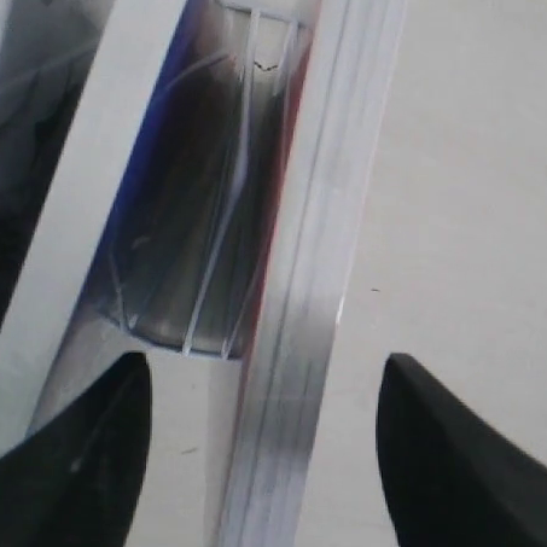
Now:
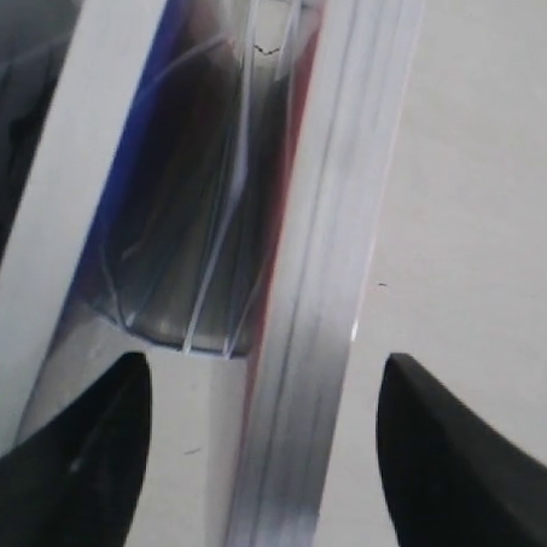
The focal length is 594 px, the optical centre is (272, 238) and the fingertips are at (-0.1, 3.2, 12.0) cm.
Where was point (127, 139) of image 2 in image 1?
[141, 141]
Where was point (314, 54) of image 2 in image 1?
[306, 60]
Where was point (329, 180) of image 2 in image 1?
[317, 184]
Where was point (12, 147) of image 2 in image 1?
[36, 146]
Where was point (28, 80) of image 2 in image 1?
[51, 87]
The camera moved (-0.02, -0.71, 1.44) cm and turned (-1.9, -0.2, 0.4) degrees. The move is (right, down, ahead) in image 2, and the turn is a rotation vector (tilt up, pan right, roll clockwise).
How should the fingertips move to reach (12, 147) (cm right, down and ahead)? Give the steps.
Same point in image 1: (36, 146)
Lens distortion: small
With the camera's turn undone = (36, 146) rotated by (1.9, 0.2, -0.4) degrees = (36, 128)
Parallax in x = 36 - 12 = 24 px
Pixels from centre = 36 - 272 = -236 px
Depth = (focal length * move right - pixels from centre * move ahead) / parallax = (594 * (-0.02) - (-236) * 1.44) / 24 = (-11.88 - (-339.84)) / 24 = 327.96 / 24 = 13.7 cm
Right of the camera = (x - centre x) * depth / focal length = (12 - 272) * 13.7 / 594 = -6.0 cm
Down from the camera = (y - centre y) * depth / focal length = (147 - 238) * 13.7 / 594 = -2.1 cm
Offset = (right, down, depth) - fingertips = (-6.0, -2.1, 13.7) - (-0.1, 3.2, 12.0) = (-5.9, -5.3, 1.7) cm
Between the fingers? no
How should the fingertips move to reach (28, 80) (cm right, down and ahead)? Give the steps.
Same point in image 1: (51, 87)
Lens distortion: small
With the camera's turn undone = (51, 87) rotated by (1.9, 0.2, -0.4) degrees = (50, 68)
Parallax in x = 50 - 28 = 22 px
Pixels from centre = 50 - 272 = -222 px
Depth = (focal length * move right - pixels from centre * move ahead) / parallax = (594 * (-0.02) - (-222) * 1.44) / 22 = (-11.88 - (-319.68)) / 22 = 307.8 / 22 = 14.0 cm
Right of the camera = (x - centre x) * depth / focal length = (28 - 272) * 14.0 / 594 = -5.8 cm
Down from the camera = (y - centre y) * depth / focal length = (80 - 238) * 14.0 / 594 = -3.7 cm
Offset = (right, down, depth) - fingertips = (-5.8, -3.7, 14.0) - (-0.1, 3.2, 12.0) = (-5.7, -6.9, 2.0) cm
Between the fingers? no
